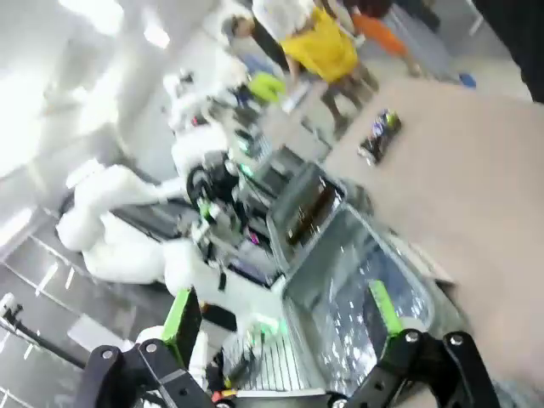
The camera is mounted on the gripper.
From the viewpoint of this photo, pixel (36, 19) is 125.3 cm away.
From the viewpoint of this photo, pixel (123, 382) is 8.6 cm away.
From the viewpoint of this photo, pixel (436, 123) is 57.2 cm away.
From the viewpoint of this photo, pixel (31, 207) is 259.4 cm away.
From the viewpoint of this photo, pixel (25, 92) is 162.2 cm away.
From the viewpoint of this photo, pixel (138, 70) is 333.3 cm away.
